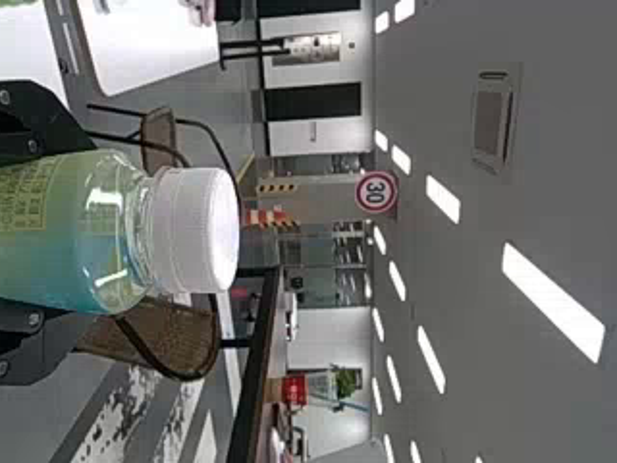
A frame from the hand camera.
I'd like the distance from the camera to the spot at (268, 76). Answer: That's 973.2 centimetres.
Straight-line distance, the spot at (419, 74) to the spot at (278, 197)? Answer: Close to 304.3 centimetres.
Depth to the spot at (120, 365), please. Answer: Close to 224.6 centimetres.
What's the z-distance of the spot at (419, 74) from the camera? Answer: Approximately 603.9 centimetres.
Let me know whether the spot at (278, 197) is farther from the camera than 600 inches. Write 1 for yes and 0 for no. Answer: 0
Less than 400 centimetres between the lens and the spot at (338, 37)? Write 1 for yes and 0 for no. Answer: 0
